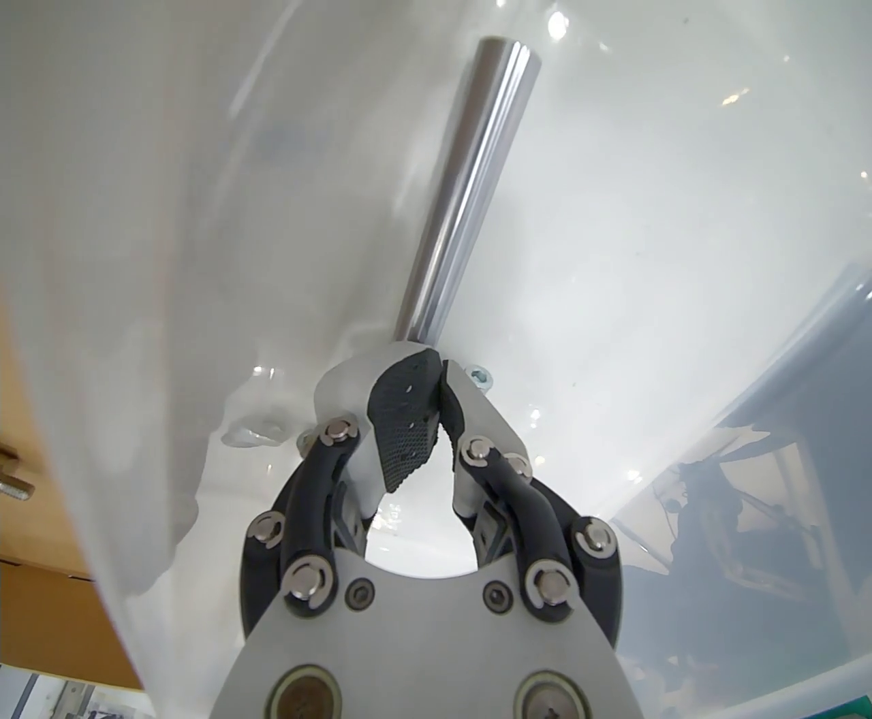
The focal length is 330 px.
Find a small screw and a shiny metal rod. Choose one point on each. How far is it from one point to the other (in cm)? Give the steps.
Small screw: at (498, 598), depth ≈ 5.9 cm
Shiny metal rod: at (507, 66), depth ≈ 8.0 cm
Difference across the image ≈ 12.1 cm
Depth difference = 8.0 - 5.9 = 2.1 cm
Straight-line distance = √(difference across the image² + depth difference²) = √(12.1² + 2.1²) = 12.3 cm
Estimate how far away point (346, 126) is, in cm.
8.8
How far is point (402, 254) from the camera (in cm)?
10.9
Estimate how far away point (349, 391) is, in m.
0.102
